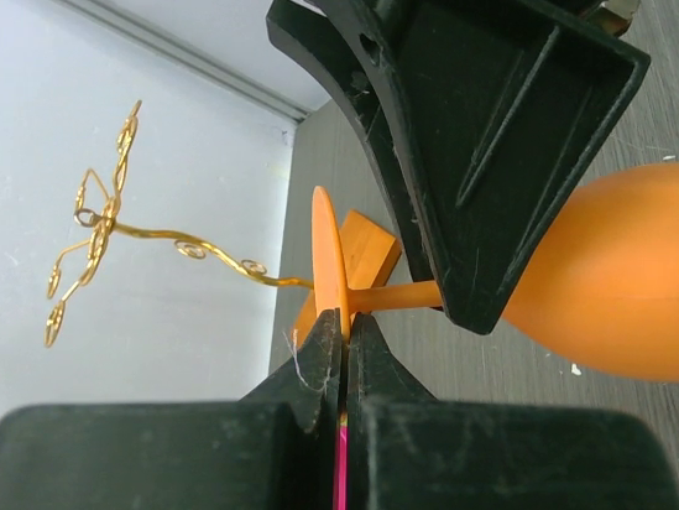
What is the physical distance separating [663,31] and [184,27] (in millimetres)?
702

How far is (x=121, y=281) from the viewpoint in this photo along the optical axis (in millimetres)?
712

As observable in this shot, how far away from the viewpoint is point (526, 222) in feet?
0.433

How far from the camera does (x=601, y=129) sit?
121 mm

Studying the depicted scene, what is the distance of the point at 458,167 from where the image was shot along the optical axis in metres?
0.129

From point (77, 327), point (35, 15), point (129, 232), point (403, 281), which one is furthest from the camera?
point (35, 15)

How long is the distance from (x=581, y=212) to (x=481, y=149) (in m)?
0.050

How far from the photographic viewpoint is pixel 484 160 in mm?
127

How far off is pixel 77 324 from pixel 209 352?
193 mm

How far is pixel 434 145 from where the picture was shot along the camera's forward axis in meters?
0.128

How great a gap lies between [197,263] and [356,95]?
0.672 meters

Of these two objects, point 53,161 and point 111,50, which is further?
point 111,50

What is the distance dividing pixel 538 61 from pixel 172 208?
2.439 feet

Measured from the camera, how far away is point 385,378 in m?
0.092

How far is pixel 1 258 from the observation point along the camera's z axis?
630 millimetres

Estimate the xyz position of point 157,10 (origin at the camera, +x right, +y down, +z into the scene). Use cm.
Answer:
(-29.4, -39.5, 79.3)

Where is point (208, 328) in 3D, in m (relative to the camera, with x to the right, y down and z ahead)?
(-0.208, 0.118, 0.773)

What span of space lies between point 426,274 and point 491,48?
73 mm

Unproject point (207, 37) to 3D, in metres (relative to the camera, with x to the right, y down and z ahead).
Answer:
(-0.226, -0.370, 0.837)

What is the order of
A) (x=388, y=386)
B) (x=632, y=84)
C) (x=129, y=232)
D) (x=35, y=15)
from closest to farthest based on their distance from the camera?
(x=388, y=386), (x=632, y=84), (x=129, y=232), (x=35, y=15)

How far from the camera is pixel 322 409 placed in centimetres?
7.5

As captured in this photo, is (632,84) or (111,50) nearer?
(632,84)

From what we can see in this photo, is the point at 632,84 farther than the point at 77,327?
No
